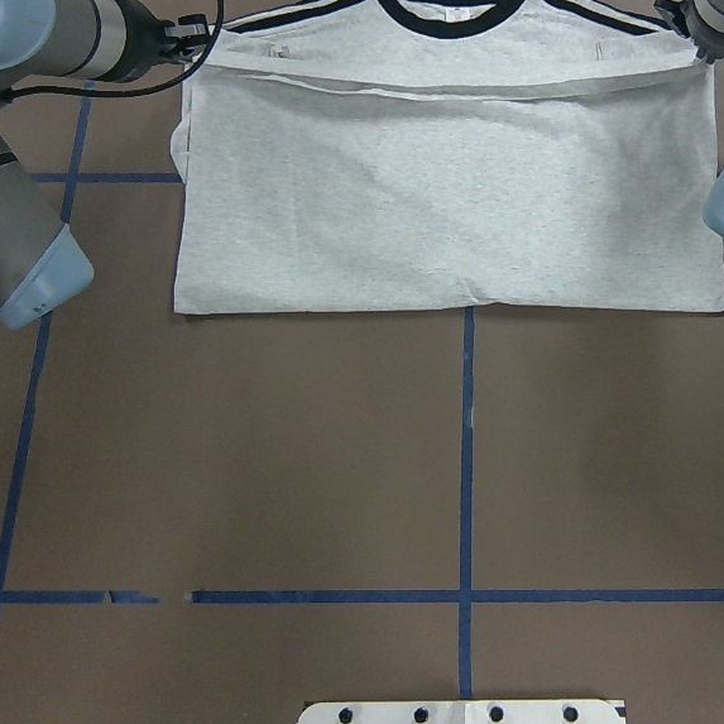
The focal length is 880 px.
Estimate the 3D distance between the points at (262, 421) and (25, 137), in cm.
39.9
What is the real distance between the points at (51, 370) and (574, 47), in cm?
61.4
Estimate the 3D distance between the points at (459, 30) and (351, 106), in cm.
14.5
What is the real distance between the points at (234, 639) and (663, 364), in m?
0.448
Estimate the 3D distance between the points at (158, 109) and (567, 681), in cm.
68.7
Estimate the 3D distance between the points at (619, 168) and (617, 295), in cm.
13.8
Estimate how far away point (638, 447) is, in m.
0.802
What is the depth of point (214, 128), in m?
0.887
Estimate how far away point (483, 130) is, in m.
0.913
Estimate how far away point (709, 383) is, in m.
0.828
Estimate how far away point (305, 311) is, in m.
0.848
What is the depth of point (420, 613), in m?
0.753
